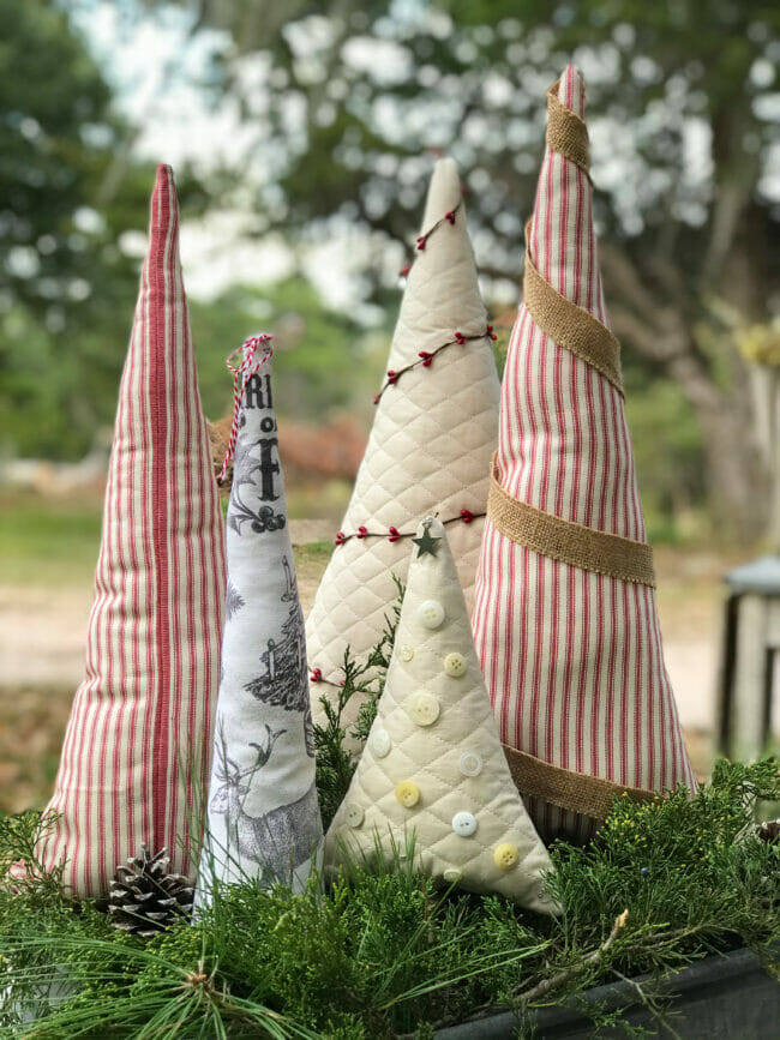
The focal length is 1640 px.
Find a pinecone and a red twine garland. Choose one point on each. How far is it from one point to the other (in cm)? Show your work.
Pinecone: pixel (148, 895), depth ≈ 83.1 cm
Red twine garland: pixel (240, 386), depth ≈ 81.8 cm
Gap across the image ≈ 26.1 cm
Depth gap = 83.1 − 81.8 = 1.3 cm
Total distance = √(gap across the image² + depth gap²) = √(26.1² + 1.3²) = 26.1 cm
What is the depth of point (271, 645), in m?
0.808
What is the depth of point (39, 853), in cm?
88.0
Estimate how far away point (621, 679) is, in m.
0.884
